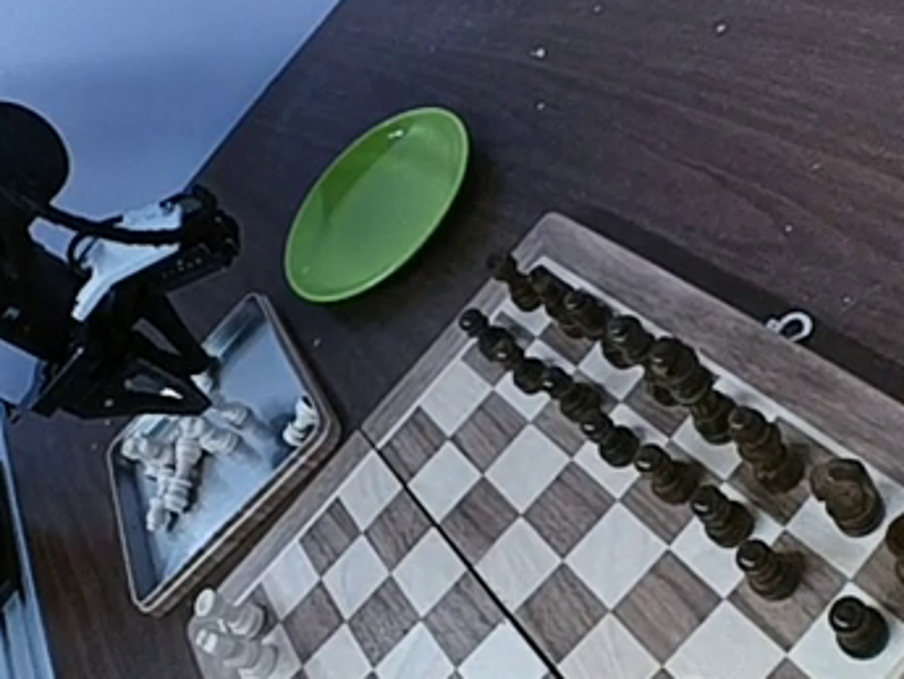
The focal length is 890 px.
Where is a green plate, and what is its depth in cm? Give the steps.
Location: (378, 203)
Edges: (294, 289), (460, 122)
Apparent size = √((460 - 294)² + (289 - 122)²) = 235 px
Real size ≈ 15.1 cm
Depth = focal length × real size / apparent size = 890 × 15.1 / 235 = 57.2 cm
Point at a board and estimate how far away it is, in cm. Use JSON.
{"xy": [488, 604], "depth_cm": 31.9}
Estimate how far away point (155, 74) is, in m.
0.862
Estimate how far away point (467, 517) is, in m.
0.353
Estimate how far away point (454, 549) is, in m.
0.348
